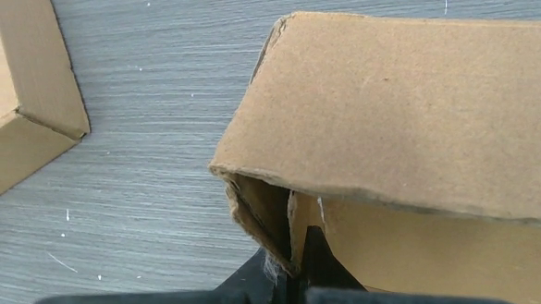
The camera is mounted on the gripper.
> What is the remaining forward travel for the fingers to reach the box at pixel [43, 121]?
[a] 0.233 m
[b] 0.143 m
b
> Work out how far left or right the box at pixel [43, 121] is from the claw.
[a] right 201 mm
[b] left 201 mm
b
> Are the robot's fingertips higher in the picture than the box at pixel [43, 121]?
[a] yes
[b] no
b
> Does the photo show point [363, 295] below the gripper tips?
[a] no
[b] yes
b
